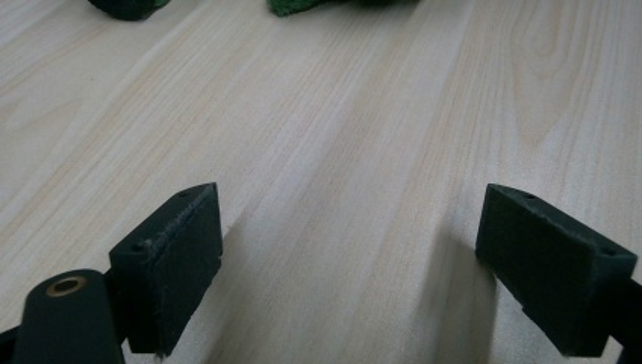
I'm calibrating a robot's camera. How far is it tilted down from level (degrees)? 62°
